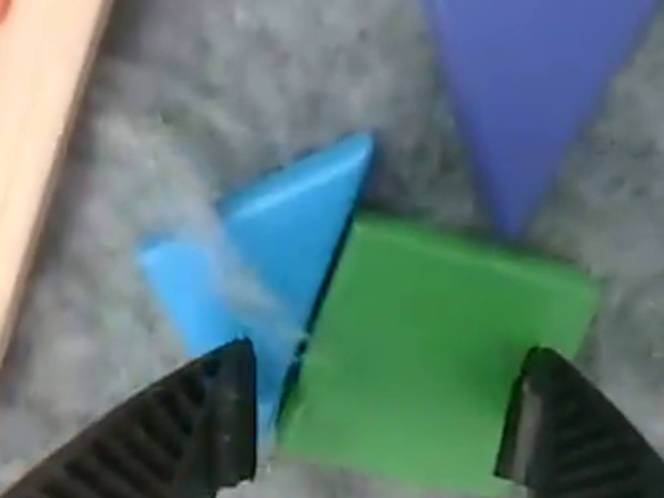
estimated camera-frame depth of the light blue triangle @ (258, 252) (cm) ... 11.6
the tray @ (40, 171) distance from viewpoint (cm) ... 11.0
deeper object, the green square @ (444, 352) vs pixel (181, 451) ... green square @ (444, 352)
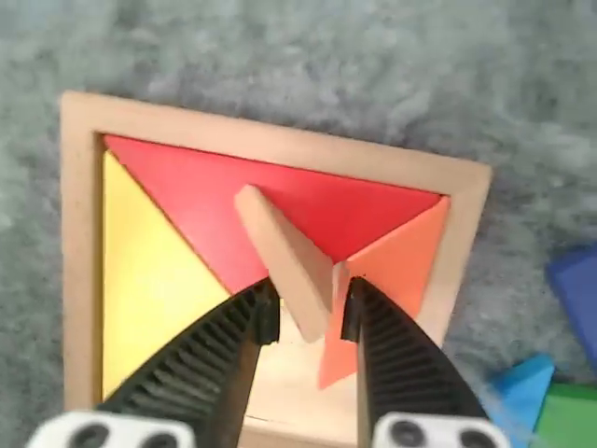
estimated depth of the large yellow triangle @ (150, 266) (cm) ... 13.5
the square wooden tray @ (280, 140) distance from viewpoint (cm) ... 11.9
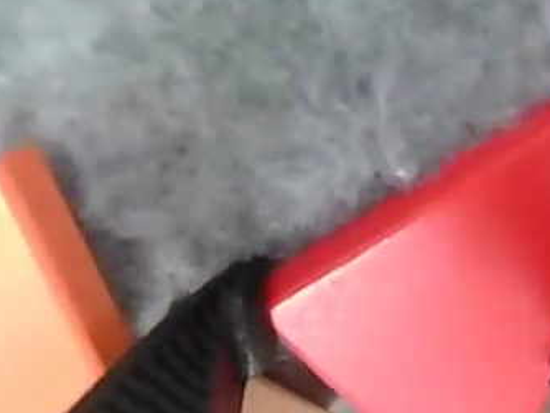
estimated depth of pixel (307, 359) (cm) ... 11.2
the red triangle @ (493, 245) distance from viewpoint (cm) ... 10.2
